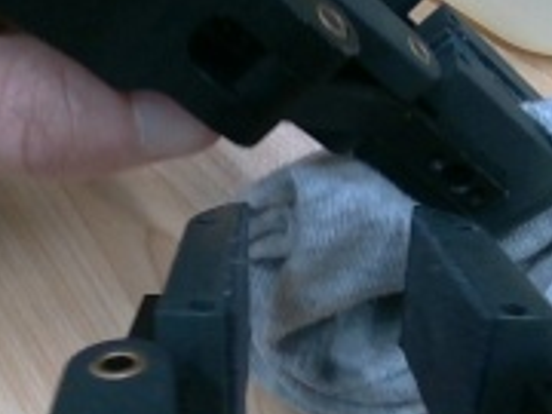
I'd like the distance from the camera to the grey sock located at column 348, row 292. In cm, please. 12.0 cm
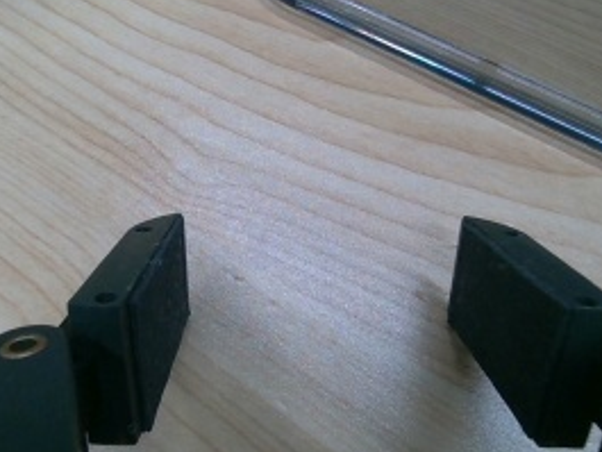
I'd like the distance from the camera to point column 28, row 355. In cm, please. 6.0 cm
